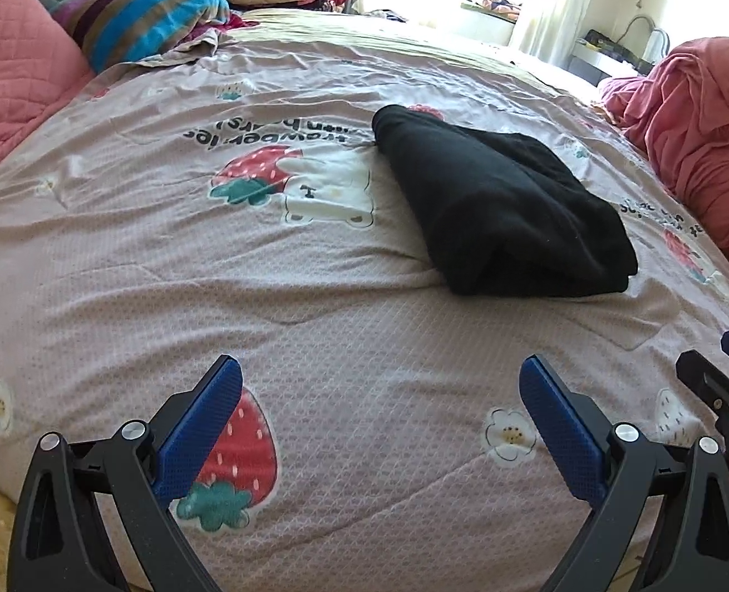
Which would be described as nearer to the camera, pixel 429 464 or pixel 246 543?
pixel 246 543

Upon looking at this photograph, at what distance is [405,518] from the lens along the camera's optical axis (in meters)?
0.133

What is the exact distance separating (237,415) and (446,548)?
11.7cm

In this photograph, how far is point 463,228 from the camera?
0.670 ft

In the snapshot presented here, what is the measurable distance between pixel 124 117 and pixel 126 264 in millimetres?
287

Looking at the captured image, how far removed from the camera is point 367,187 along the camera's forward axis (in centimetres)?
30.5

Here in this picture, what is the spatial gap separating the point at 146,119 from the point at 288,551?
0.472 meters

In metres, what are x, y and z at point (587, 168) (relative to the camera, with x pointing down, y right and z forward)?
(-0.200, 0.361, 0.441)

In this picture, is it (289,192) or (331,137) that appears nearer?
(289,192)

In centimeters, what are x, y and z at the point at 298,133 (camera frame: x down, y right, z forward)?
(-18.4, -7.7, 35.6)

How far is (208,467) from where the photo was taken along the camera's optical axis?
0.132m

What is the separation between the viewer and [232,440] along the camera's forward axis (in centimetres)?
14.3

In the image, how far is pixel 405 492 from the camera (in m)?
0.141

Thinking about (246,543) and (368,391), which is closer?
(246,543)

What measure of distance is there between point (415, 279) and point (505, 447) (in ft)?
0.404

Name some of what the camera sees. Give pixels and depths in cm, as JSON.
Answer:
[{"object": "black garment", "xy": [507, 207], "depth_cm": 20.3}, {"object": "pink strawberry-print bedspread", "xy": [212, 290], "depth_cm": 19.5}]

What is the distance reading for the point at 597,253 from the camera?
0.767ft

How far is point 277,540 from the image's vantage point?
118mm
